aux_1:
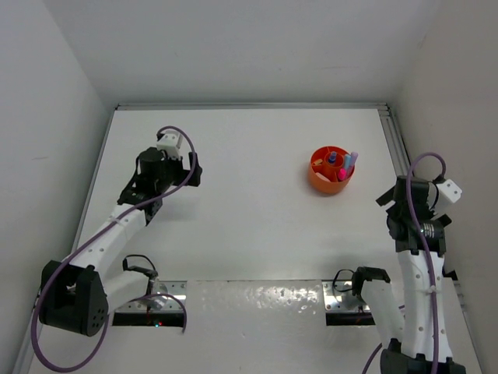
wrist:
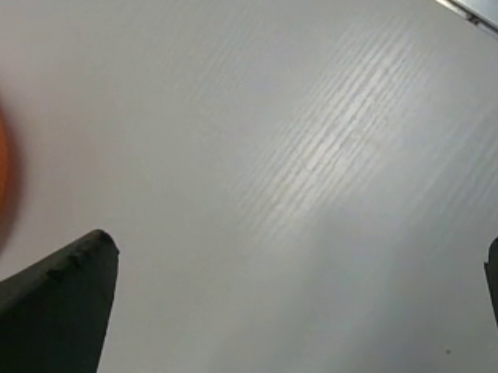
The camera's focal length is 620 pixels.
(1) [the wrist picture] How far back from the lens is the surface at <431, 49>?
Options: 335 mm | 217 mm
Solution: 335 mm
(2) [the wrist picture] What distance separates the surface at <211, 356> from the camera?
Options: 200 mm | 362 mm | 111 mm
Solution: 362 mm
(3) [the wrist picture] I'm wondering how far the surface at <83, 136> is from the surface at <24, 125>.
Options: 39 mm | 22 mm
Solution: 39 mm
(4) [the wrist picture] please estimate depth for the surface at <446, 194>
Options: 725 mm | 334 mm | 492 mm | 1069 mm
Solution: 334 mm
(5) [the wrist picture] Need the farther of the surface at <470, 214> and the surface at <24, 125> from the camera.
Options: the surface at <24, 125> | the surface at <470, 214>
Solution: the surface at <24, 125>
